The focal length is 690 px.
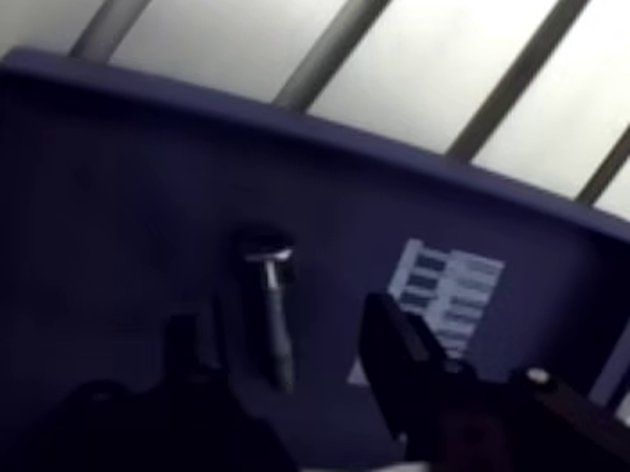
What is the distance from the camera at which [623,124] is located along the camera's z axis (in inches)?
8.21

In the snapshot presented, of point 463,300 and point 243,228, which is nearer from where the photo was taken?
point 243,228

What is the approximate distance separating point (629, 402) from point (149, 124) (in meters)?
0.209

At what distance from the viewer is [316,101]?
7.08 inches

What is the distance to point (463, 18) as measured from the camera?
18.1cm

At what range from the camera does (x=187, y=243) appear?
0.180 metres

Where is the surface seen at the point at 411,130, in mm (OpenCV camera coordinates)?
(27, -29, 189)

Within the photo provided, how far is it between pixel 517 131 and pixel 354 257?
6.3 centimetres

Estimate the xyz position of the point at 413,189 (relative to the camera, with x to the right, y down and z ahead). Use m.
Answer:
(0.028, -0.013, 0.191)

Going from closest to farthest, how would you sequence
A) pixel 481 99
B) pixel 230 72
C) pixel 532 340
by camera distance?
pixel 230 72 < pixel 481 99 < pixel 532 340

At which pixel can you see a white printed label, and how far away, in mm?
[451,288], 207 mm

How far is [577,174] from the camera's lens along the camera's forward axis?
0.692 feet

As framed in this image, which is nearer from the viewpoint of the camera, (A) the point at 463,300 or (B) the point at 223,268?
(B) the point at 223,268

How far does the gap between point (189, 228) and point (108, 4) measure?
62 mm

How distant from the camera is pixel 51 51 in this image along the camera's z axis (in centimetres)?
15.6

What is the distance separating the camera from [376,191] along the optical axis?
188 mm

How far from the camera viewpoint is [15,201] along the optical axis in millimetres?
162

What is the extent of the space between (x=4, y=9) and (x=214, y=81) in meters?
0.056

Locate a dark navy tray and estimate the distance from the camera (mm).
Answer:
(83,237), 172 mm
